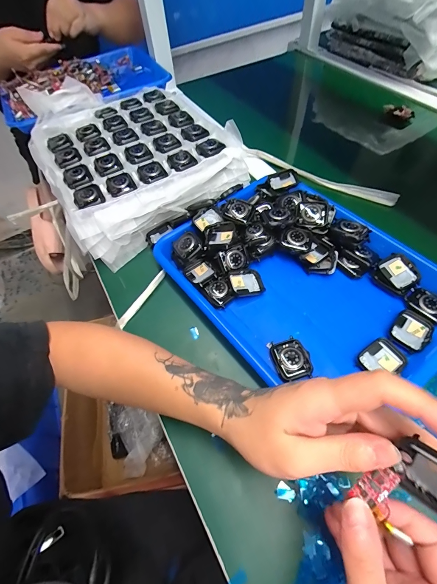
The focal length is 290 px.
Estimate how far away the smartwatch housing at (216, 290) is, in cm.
36.2
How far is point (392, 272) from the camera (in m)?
0.350
